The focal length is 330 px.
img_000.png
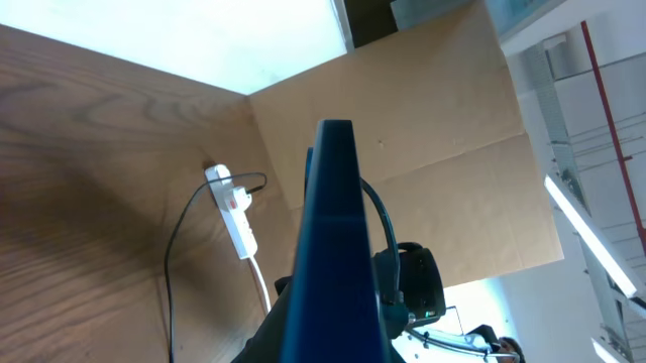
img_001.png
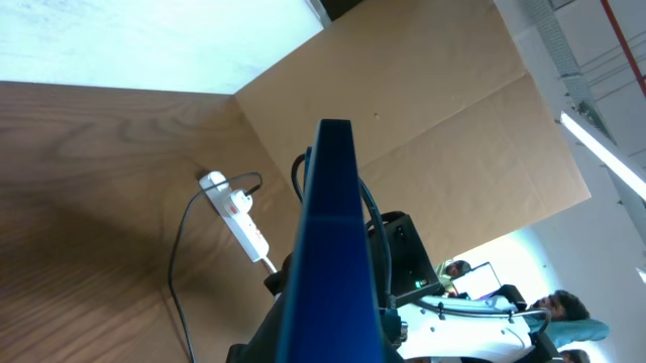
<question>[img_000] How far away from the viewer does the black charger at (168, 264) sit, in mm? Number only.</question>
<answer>489</answer>
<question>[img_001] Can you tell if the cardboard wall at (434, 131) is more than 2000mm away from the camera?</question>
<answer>No.</answer>
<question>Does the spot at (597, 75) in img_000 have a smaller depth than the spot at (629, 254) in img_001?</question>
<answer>Yes.</answer>
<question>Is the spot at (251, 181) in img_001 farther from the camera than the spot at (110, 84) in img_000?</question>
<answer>Yes.</answer>
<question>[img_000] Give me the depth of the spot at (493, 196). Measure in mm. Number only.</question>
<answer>999</answer>
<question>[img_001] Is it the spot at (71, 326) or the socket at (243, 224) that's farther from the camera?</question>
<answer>socket at (243, 224)</answer>
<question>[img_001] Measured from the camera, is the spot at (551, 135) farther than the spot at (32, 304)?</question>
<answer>Yes.</answer>
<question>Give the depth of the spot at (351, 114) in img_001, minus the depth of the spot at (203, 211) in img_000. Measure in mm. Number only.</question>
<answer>371</answer>
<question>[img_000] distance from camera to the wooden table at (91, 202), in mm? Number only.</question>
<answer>400</answer>
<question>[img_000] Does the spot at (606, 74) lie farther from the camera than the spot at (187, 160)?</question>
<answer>Yes.</answer>
